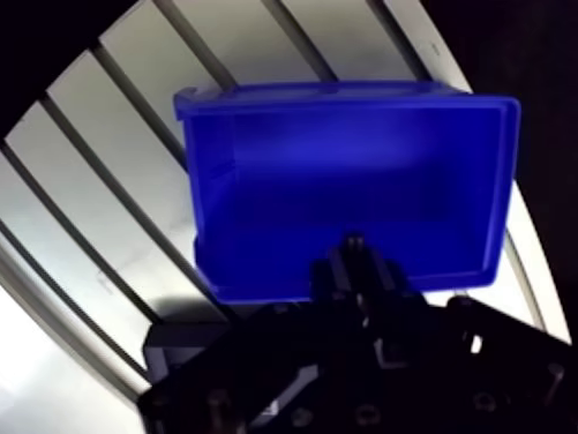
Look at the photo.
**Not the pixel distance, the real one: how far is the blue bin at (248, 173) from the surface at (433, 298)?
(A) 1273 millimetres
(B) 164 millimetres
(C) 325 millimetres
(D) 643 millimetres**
(B) 164 millimetres

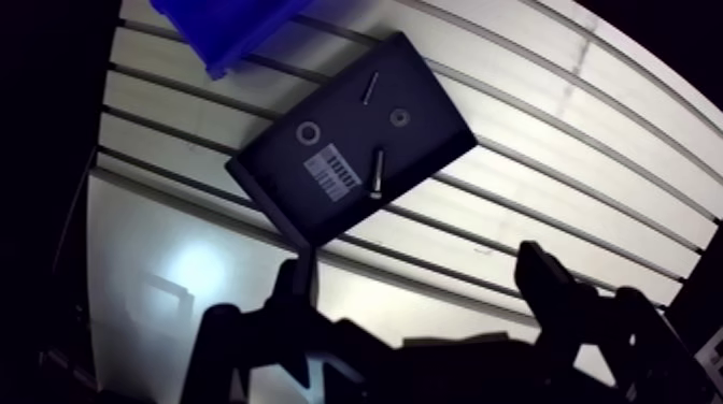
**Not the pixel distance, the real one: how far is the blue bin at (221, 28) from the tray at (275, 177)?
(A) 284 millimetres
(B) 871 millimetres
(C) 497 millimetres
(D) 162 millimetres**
(D) 162 millimetres

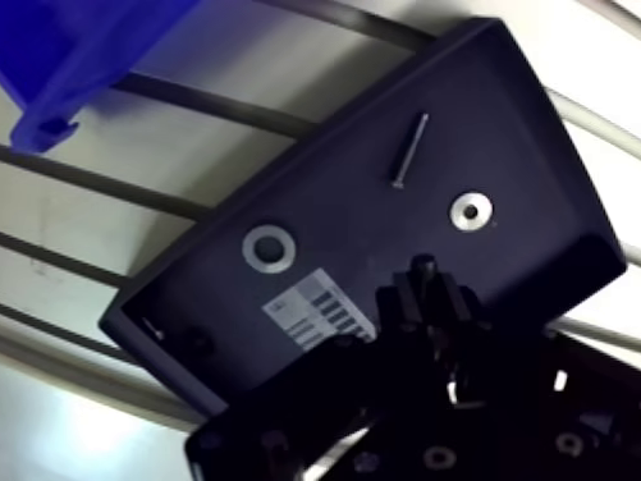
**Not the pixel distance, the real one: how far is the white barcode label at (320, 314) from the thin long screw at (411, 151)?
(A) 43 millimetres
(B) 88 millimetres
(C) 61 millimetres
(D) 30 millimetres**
(B) 88 millimetres

